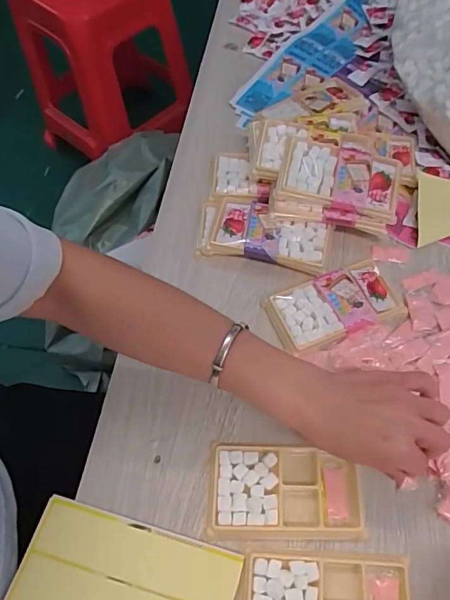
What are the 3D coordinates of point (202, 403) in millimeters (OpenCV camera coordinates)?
(-20, 101, 439)

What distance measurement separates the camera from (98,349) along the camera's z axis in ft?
3.524

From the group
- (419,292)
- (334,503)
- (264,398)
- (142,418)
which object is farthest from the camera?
(419,292)

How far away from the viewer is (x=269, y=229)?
509 millimetres

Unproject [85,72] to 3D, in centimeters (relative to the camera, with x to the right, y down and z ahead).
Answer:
(-37.2, -61.5, 130.4)

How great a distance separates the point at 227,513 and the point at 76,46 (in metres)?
1.271

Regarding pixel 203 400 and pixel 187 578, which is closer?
pixel 187 578

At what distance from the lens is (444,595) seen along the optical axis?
14.02 inches

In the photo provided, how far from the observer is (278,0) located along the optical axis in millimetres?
813

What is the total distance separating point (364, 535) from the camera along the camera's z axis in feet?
1.207

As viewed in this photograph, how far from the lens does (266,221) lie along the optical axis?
51.4 cm

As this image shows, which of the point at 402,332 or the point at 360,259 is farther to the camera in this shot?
the point at 360,259

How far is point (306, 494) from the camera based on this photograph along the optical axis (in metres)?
0.387

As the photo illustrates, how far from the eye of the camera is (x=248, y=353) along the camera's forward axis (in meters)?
0.356

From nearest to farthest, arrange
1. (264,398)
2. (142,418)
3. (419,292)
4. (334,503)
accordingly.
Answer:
(264,398) < (334,503) < (142,418) < (419,292)

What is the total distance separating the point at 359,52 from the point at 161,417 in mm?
645

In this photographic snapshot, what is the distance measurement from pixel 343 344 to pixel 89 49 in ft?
3.759

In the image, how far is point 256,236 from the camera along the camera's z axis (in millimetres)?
505

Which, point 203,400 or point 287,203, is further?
point 287,203

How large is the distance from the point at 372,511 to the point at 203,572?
158 millimetres

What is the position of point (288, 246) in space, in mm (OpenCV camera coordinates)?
(73, -58, 504)

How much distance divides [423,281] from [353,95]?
0.921 ft

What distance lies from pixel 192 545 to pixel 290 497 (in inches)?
3.56
